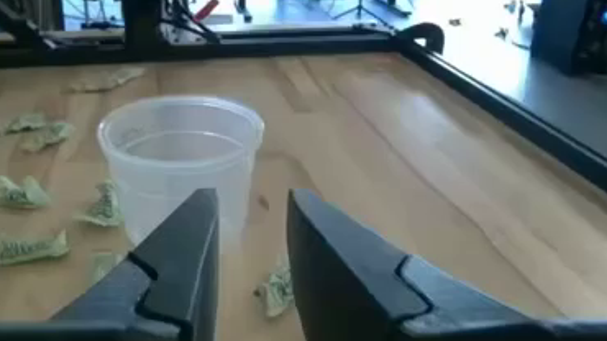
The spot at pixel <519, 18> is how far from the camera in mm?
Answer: 4211 mm
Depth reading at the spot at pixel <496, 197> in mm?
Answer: 455 mm
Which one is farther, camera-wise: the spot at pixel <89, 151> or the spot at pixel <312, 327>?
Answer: The spot at pixel <89, 151>
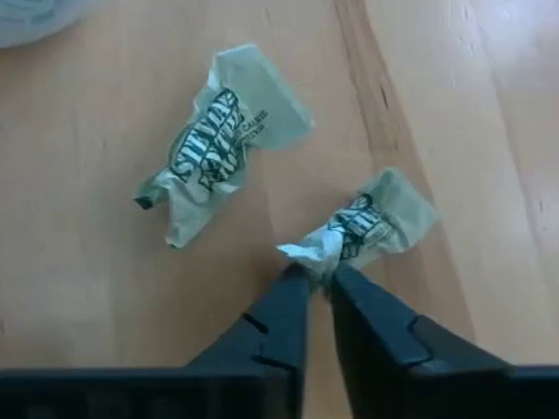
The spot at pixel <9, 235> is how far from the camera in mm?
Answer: 99 mm
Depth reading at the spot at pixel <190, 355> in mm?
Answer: 103 mm
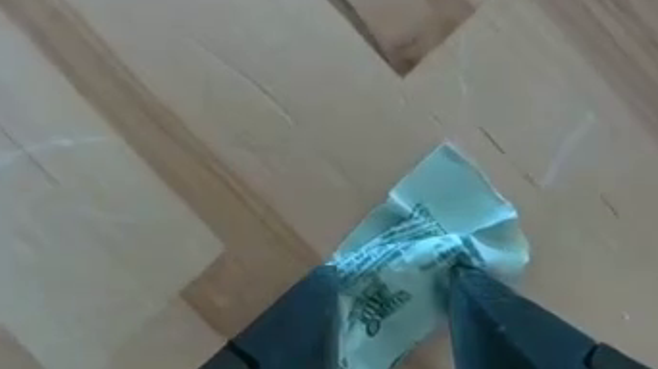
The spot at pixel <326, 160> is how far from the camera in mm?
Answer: 112 mm
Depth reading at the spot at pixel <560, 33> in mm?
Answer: 105 mm
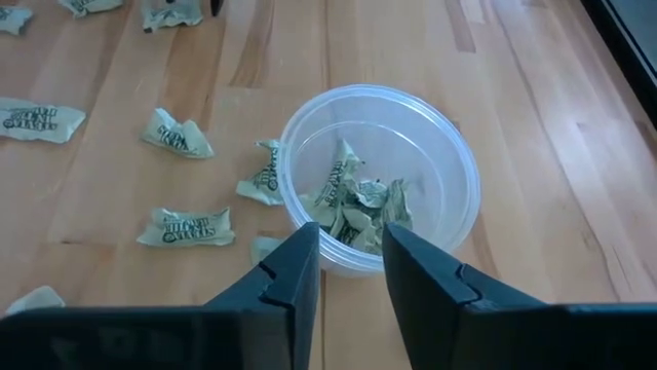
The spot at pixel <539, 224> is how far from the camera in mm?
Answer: 271 mm
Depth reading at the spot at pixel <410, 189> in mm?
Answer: 218 mm
